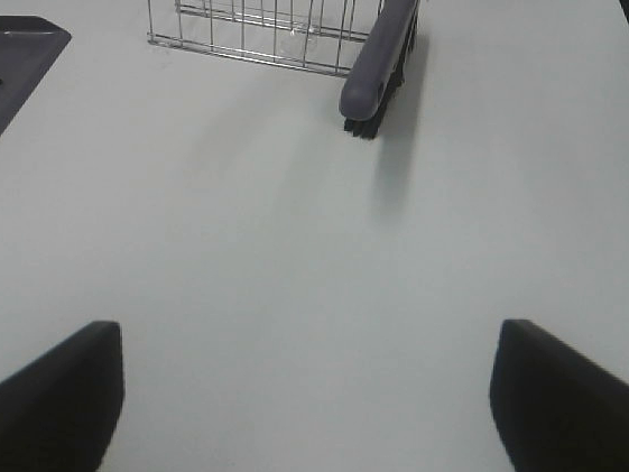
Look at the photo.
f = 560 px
- What's the camera's distance to point <86, 398>? (in metres) Reply in plain English.
- The distance between the lens and point <86, 398> is 0.101 m.
- Would you say the brush at <381, 43> sits under 0.3 m away from the camera?
- No
- How far off is point <442, 309> from whoever took this picture? (in metres) Reply in plain English.
- Point <442, 309> appears at a camera distance of 0.432 m.
- Between point <128, 52> and point <246, 268>, which is nearer the lens? Reply in plain English.
- Comparing how far point <246, 268> and point <128, 52> are from the camera, the nearer is point <246, 268>.
